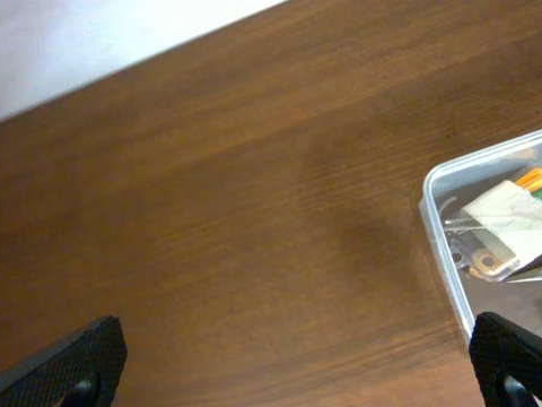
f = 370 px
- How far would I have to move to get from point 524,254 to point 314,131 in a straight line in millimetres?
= 233
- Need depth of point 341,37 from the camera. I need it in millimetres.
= 412
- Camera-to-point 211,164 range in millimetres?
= 427
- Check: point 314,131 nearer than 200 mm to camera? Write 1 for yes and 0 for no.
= 0
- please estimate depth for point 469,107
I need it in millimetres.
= 365
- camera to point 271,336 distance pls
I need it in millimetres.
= 379
